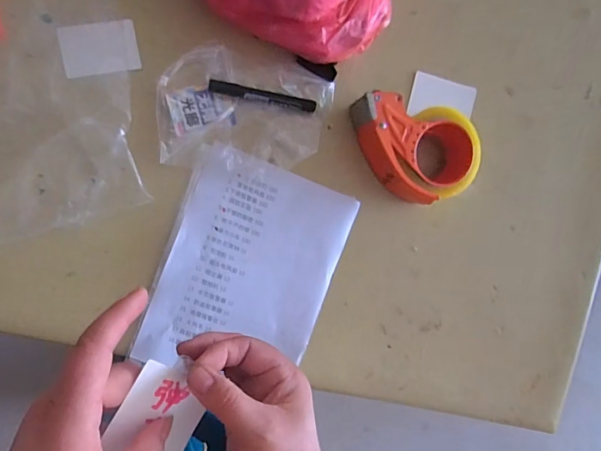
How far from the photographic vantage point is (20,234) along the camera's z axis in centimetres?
49.9

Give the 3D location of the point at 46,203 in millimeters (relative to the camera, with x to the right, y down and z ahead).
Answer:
(-314, -26, 508)

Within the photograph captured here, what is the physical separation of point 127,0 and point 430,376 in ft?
2.085

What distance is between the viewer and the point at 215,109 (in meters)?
0.563

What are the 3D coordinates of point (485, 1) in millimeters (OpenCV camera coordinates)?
(254, -307, 673)

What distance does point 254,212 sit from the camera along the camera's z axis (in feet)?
1.858

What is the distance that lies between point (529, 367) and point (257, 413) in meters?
0.546

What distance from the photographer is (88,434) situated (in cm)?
20.7

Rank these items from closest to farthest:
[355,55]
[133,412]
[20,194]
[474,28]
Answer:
1. [133,412]
2. [20,194]
3. [355,55]
4. [474,28]

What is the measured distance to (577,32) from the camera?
27.02 inches

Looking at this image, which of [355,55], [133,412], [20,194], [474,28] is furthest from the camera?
[474,28]

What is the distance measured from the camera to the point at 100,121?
507mm

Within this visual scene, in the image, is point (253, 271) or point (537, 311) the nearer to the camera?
point (253, 271)

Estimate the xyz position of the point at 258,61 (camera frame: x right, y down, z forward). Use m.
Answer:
(-0.056, -0.203, 0.570)

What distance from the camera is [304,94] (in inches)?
23.05

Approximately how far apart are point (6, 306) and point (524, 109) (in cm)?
74.3

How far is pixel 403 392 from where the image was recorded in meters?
0.604

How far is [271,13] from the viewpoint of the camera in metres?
0.505

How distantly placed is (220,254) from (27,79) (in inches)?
12.05

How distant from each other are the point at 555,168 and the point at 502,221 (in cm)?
10.4

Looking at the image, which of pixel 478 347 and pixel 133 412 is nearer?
pixel 133 412

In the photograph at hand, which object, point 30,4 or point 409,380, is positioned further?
point 409,380

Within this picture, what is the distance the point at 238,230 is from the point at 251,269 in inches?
2.08
